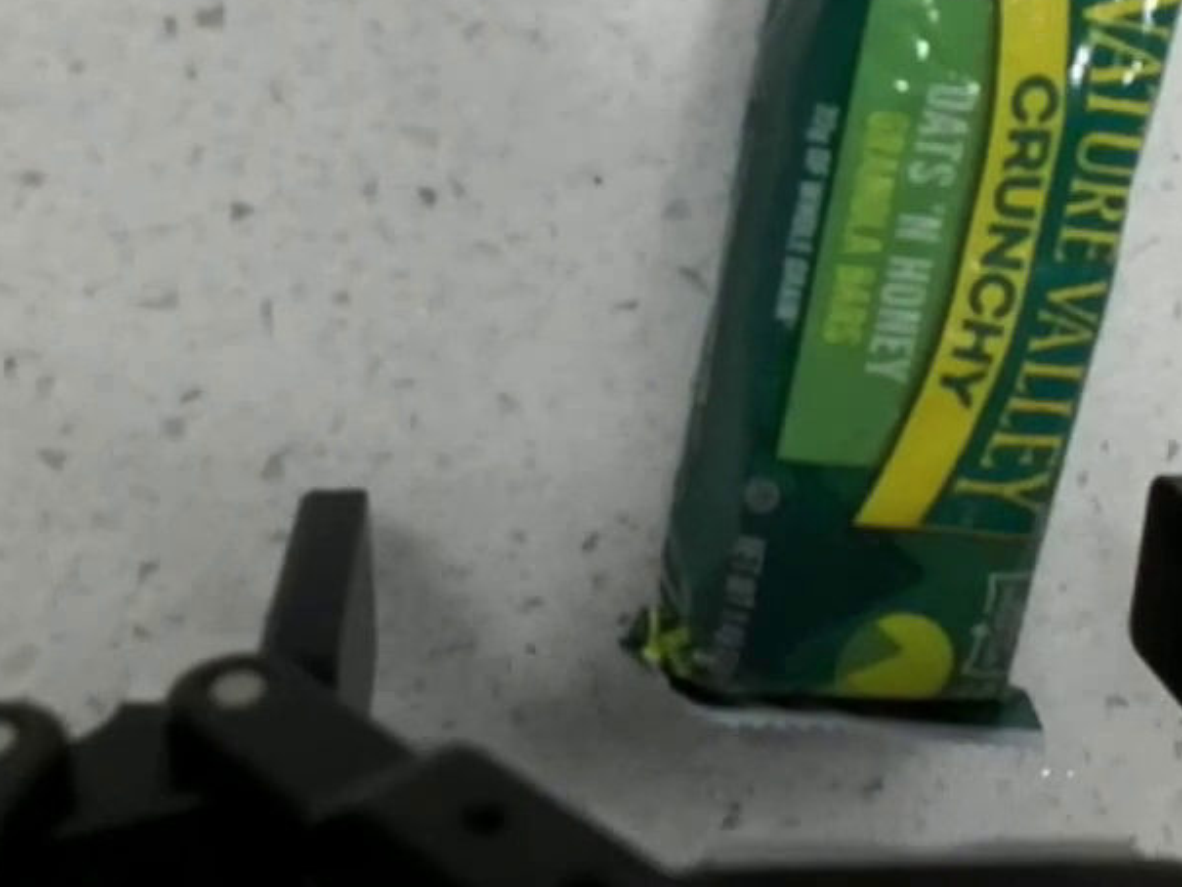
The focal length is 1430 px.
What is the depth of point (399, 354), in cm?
16.9
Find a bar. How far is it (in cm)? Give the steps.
Position in the image: (942, 274)
Opposite edges: (737, 145), (1123, 226)
Apparent span = sqrt((1123 - 737)^2 + (226 - 145)^2) = 394 px
Real span: about 4.3 cm
Distance from the camera = focal length * real span / apparent span = 1430 * 4.3 / 394 = 15.6 cm
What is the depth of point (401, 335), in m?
0.169
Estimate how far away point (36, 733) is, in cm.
10.7
